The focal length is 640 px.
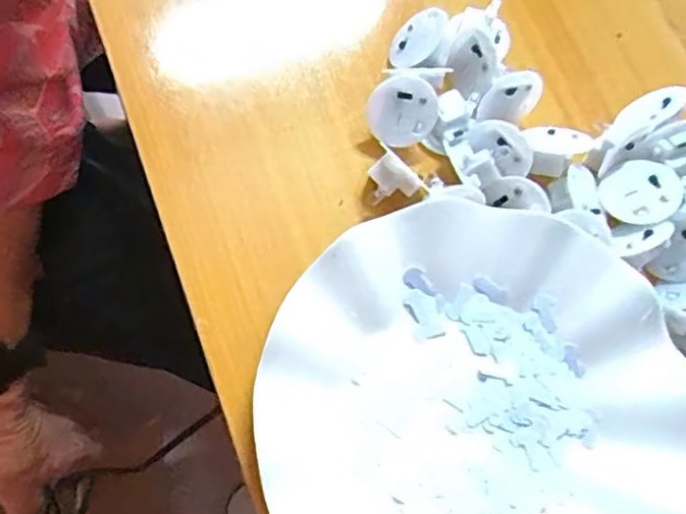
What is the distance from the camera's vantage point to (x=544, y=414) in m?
0.30

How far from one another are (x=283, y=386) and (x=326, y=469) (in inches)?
1.47

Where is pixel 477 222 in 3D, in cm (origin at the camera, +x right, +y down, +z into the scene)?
(5.7, -1.5, 30.1)

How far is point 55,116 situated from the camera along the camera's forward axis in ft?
0.96

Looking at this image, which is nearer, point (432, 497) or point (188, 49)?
point (432, 497)

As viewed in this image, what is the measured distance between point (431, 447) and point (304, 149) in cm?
15.0

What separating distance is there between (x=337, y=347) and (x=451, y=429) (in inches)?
2.36

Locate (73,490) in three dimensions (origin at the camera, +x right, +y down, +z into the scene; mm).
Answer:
(-217, 189, 490)

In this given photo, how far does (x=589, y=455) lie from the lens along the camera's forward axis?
0.973 ft

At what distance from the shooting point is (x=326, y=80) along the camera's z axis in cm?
32.9

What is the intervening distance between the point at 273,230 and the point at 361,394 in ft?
0.28

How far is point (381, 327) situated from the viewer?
289mm

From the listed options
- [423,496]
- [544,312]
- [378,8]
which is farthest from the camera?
[378,8]

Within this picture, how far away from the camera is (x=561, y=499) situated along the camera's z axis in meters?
0.29

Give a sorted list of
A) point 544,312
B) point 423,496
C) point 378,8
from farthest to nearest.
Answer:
point 378,8, point 544,312, point 423,496

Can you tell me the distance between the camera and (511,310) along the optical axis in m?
0.31

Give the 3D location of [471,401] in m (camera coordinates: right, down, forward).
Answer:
(0.053, 0.063, 0.292)

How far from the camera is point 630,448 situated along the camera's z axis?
29.5 centimetres

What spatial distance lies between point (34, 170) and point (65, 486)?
30.5 cm

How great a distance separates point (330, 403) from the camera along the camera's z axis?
27.1 cm

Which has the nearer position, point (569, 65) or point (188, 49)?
point (188, 49)

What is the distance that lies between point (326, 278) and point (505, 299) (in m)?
0.09

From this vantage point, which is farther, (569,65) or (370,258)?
(569,65)
